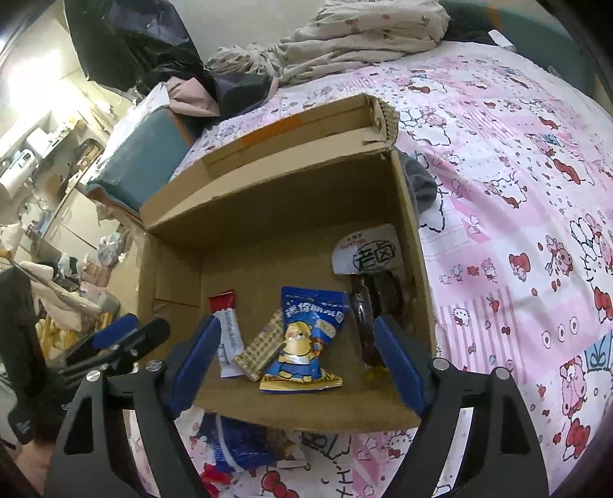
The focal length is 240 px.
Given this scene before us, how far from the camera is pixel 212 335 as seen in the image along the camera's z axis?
102 mm

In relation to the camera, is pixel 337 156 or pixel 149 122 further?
pixel 149 122

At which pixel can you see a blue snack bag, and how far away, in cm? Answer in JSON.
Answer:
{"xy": [307, 337], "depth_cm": 20.1}

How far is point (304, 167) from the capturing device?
169mm

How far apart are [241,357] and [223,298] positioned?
0.077m

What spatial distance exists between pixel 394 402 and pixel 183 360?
145 mm

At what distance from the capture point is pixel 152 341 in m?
0.137

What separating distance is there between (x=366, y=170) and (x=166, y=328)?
0.633ft

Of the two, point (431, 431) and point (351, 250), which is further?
point (351, 250)

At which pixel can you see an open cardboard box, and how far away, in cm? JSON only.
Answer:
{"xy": [268, 199], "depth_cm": 20.6}

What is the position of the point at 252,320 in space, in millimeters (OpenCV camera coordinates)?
(-52, 77, 266)

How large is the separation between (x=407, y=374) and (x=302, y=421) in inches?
3.85

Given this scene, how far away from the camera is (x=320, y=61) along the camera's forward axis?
61.3cm

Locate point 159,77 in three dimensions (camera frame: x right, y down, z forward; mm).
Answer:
(-577, -749, 653)

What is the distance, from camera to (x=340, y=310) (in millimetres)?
216

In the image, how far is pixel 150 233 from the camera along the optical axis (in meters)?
0.252

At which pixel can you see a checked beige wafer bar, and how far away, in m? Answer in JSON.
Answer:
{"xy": [263, 347], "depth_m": 0.239}

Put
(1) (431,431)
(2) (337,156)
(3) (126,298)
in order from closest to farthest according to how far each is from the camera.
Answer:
(1) (431,431) < (2) (337,156) < (3) (126,298)

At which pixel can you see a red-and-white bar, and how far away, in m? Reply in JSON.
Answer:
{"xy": [229, 337], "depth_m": 0.261}

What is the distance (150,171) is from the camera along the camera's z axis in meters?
0.550

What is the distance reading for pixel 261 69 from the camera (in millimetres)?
814
